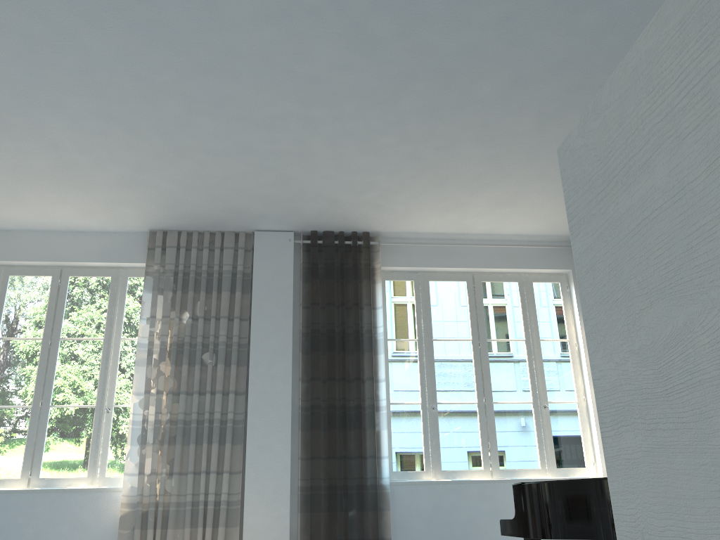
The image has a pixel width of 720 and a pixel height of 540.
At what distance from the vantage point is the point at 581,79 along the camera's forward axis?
397 cm

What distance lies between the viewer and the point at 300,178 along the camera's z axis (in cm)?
507

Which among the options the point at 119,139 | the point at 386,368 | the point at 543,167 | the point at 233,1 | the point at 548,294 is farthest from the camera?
the point at 548,294

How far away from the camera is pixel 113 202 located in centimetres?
538

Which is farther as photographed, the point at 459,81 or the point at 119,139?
the point at 119,139

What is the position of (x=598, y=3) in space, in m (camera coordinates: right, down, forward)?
(1.29, -1.49, 3.37)

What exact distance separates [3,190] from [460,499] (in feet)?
15.2

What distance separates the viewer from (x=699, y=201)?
38cm

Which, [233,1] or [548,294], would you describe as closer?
[233,1]

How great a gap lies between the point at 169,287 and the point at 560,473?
3.94m

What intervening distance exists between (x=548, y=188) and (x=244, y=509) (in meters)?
3.69

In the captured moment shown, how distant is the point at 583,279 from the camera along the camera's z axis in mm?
536

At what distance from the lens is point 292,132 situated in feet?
14.6

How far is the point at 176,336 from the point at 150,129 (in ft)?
6.43

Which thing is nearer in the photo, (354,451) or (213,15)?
(213,15)

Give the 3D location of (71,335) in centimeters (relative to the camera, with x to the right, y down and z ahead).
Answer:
(-262, 53, 566)

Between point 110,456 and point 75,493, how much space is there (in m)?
0.38

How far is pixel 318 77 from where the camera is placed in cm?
389

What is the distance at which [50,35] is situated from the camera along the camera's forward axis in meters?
3.50

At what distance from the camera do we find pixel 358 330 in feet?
18.7

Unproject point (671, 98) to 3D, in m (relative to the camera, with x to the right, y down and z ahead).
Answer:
(0.21, -0.12, 0.41)

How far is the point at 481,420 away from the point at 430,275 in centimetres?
147

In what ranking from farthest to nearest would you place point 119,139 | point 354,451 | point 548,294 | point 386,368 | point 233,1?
point 548,294
point 386,368
point 354,451
point 119,139
point 233,1
